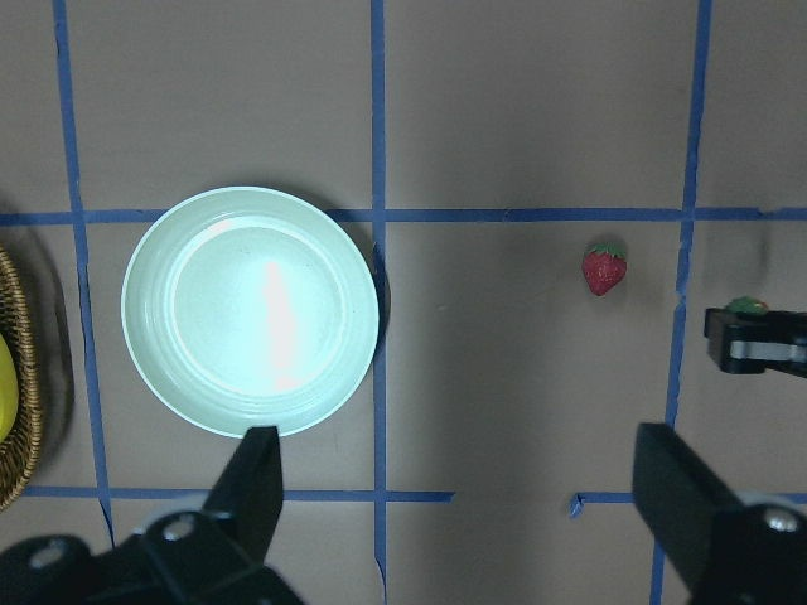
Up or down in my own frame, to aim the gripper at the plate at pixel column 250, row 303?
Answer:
down
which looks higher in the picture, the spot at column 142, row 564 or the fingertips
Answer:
the fingertips
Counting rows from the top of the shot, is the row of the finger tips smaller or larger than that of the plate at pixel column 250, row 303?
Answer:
larger
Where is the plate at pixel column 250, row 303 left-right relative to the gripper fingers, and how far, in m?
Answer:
left by 0.15 m
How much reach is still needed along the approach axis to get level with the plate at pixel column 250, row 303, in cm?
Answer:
approx. 31 cm
